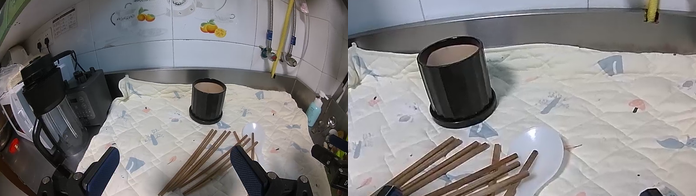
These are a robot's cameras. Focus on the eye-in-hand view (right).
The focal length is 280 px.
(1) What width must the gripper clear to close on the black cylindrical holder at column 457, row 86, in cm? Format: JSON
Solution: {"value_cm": 9.9}
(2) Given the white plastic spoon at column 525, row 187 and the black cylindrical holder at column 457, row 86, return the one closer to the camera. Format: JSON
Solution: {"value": "white plastic spoon"}
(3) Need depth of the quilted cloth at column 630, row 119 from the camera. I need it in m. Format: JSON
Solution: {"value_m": 0.389}
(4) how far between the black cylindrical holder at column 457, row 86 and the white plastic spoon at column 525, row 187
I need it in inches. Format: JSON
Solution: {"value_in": 6.7}
